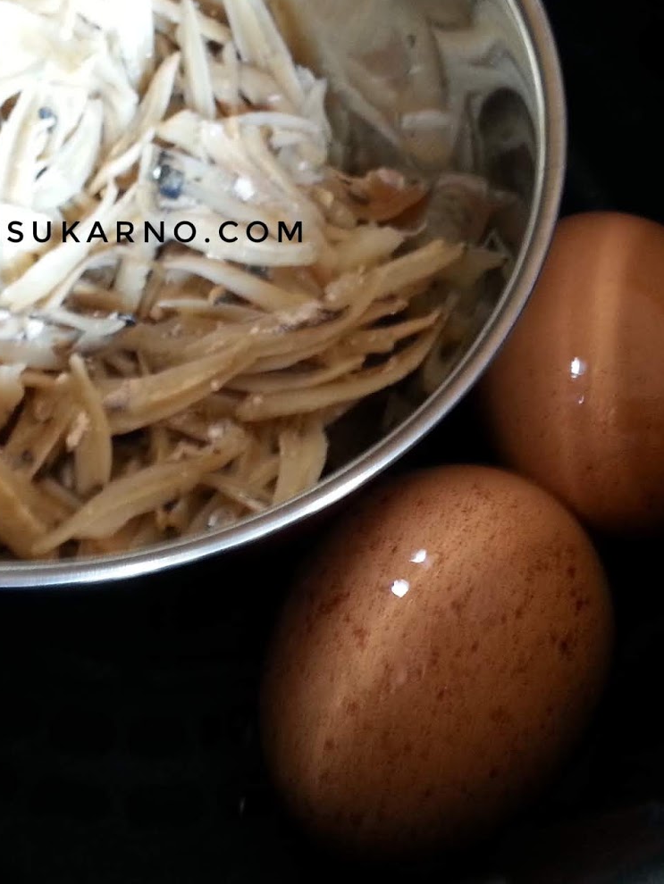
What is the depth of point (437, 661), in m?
0.16
